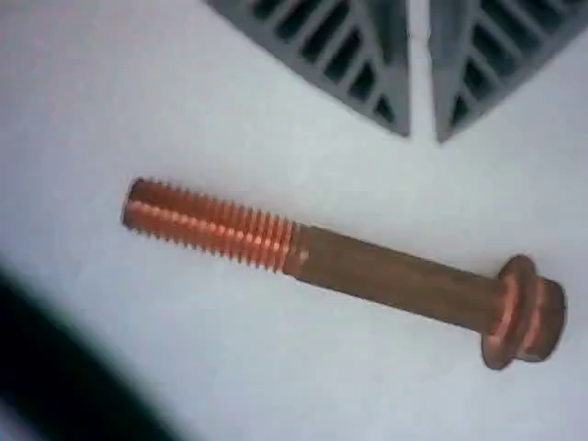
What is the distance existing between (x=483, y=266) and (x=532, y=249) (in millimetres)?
17

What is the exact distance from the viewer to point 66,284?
0.171 m

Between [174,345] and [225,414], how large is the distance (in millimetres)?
32

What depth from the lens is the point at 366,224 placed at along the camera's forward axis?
15.4cm

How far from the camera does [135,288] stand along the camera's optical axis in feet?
0.543

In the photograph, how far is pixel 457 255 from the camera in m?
0.146

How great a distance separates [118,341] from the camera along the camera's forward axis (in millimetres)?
162

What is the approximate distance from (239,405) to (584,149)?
0.501 ft

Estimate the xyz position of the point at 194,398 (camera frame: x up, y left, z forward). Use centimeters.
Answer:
(-6.4, 3.6, 15.1)

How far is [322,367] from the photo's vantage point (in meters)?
0.146

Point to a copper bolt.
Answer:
[340,266]

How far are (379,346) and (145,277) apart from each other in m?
0.094

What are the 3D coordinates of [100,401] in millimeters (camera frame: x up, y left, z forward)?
(-68, 72, 156)

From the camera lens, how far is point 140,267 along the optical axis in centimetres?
16.7

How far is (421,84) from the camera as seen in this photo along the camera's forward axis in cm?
16.4
